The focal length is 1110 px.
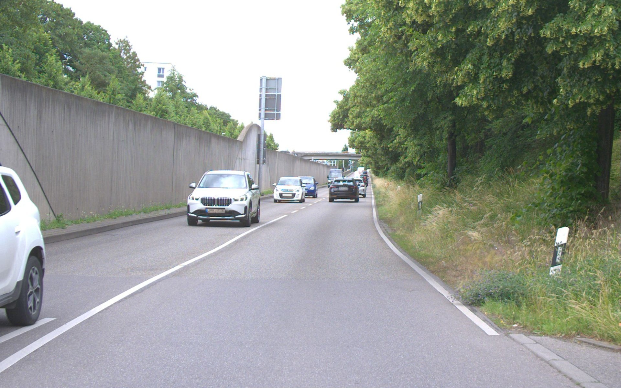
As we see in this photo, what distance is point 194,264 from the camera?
18638 mm

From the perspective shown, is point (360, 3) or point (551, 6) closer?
point (551, 6)

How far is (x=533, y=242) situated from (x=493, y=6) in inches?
166

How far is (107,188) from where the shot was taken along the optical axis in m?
31.4

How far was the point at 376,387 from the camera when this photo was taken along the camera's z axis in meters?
8.04

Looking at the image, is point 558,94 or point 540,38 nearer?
point 540,38

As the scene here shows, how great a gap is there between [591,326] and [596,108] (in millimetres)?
6557

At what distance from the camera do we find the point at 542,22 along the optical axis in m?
15.3

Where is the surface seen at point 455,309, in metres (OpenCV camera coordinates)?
(1.71, 1.38, 12.87)

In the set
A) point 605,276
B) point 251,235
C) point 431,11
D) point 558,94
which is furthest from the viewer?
point 251,235

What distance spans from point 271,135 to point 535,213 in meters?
53.0

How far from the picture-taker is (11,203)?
10.4 meters

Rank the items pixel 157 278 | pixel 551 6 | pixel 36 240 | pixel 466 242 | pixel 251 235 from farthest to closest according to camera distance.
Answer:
pixel 251 235
pixel 466 242
pixel 157 278
pixel 551 6
pixel 36 240

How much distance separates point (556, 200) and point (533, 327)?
7677mm

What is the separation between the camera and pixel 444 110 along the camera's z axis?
36115 millimetres

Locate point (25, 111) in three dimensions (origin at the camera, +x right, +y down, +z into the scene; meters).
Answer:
(-6.16, -1.70, 24.10)

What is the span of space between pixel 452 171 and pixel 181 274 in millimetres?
22941

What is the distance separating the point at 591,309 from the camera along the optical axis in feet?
35.5

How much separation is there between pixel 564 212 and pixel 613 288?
6.21 metres

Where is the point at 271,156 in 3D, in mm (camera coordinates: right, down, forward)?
(-2445, -2211, 73972)

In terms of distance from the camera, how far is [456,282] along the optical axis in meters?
15.7

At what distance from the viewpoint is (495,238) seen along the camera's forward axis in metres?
19.2
